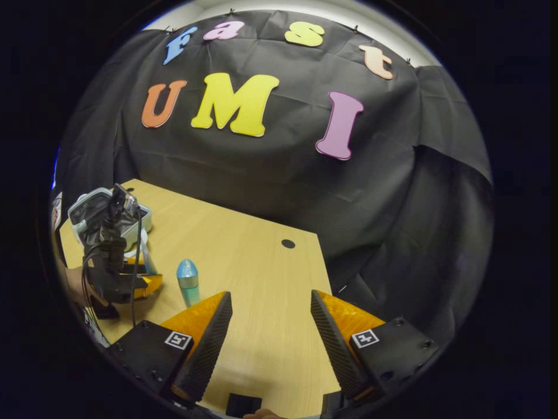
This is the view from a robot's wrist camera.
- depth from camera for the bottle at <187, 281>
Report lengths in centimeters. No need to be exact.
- 25 centimeters
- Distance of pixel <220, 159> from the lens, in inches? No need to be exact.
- 29 inches
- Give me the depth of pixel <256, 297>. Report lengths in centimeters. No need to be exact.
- 43 centimeters
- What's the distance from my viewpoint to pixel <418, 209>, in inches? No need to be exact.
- 29 inches
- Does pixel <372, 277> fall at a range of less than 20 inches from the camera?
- No
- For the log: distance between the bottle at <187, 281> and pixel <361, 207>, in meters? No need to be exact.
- 0.83 meters
